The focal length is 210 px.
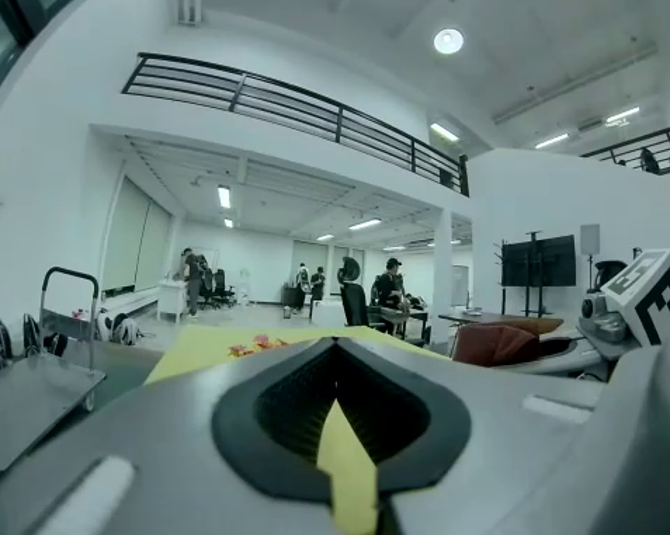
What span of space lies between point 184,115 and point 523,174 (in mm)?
5275

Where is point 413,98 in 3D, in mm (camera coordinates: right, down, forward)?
(1761, -3645, 3616)

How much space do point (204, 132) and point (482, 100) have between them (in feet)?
21.187

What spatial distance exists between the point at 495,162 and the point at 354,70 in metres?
3.351

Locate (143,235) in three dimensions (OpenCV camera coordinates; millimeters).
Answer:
(-4238, -575, 3735)

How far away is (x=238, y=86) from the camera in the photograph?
204.3 cm

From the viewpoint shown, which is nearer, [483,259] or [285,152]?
[285,152]

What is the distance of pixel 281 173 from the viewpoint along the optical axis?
3.043 m

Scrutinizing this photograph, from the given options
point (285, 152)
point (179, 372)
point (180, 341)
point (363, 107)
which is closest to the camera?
point (179, 372)

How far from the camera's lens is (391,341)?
1047mm

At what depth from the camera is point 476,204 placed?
373.9 cm

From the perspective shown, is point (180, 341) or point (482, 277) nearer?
point (180, 341)

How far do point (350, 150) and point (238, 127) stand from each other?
58.39 inches

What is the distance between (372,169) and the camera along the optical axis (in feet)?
9.155

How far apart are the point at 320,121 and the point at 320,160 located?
32.66 inches

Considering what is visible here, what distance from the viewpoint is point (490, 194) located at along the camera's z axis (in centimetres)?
344.7

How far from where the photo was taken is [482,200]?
3.625m

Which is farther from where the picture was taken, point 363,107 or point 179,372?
point 363,107

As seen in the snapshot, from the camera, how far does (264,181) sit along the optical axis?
339.7 centimetres

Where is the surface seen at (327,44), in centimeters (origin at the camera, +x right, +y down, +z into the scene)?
(-12.1, -381.0, 246.6)

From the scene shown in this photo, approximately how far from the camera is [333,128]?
275.8 centimetres

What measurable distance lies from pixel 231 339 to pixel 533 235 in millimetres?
3938

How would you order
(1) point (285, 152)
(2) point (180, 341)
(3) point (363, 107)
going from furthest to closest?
(3) point (363, 107) > (1) point (285, 152) > (2) point (180, 341)
